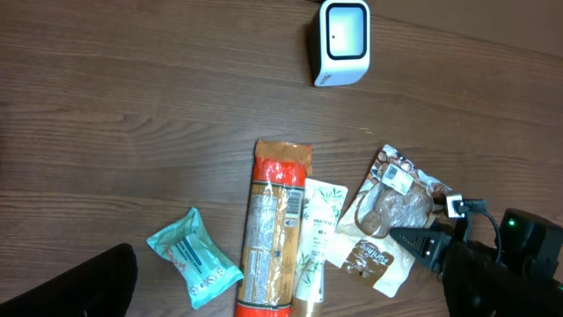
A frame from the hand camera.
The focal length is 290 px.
Input: Euclidean distance, fingertips → the green packet located at (x=182, y=245) (centimeters)? Reply in plain English.
Output: The distance separating the green packet located at (x=182, y=245) from the fingertips is 35.0 centimeters.
